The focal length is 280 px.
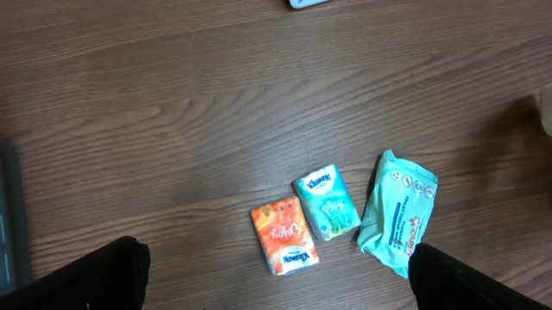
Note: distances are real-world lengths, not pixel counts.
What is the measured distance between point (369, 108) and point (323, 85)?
0.065 meters

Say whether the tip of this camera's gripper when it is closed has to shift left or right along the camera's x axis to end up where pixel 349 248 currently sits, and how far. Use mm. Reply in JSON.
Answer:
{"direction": "right", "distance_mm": 85}

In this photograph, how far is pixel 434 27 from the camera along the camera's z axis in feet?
1.254

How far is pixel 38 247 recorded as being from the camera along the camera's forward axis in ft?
0.969

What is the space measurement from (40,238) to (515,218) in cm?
55.6

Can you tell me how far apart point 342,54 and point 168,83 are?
0.222 m

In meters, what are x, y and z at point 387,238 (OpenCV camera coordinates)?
(0.119, 0.090, 0.302)

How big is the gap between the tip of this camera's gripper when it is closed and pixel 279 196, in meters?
0.232

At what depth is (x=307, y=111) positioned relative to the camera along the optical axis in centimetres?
34.6

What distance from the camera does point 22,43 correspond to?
0.327 metres

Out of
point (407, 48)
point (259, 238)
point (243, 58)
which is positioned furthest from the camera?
point (407, 48)

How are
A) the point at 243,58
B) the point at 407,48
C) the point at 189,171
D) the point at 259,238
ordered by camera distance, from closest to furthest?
the point at 259,238
the point at 189,171
the point at 243,58
the point at 407,48

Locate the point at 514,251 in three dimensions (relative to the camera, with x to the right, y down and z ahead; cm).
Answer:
(29.2, 11.9, 34.3)

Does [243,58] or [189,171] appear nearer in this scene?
[189,171]

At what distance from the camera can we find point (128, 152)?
31.9cm

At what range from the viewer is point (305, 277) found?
12.43 inches

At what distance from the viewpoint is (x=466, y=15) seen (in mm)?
390

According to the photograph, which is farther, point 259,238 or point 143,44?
point 143,44

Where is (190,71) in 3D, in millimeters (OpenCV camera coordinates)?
(-107, -103, 340)

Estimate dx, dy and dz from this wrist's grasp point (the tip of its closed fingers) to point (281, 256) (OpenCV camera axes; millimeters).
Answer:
(5, 70, 195)

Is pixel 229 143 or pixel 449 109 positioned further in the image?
pixel 449 109

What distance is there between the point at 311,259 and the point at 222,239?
0.101m

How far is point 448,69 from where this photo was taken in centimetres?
37.4

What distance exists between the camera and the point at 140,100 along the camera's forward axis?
0.329 meters

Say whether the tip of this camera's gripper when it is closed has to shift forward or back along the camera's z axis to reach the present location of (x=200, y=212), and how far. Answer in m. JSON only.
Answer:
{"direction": "forward", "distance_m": 0.221}

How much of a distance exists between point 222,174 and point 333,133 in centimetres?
14.2

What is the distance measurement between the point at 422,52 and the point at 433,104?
7.4 centimetres
